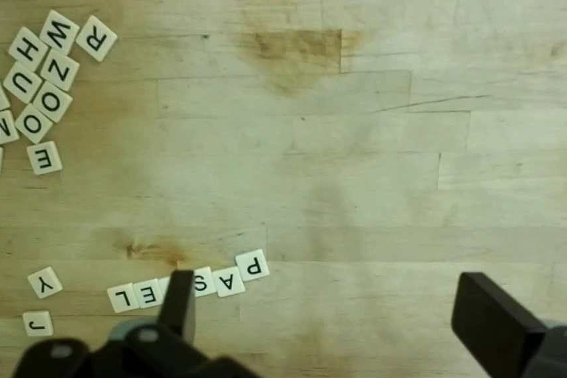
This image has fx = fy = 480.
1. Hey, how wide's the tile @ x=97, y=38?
Approximately 2.0cm.
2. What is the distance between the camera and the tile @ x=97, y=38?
Approximately 28.6cm.
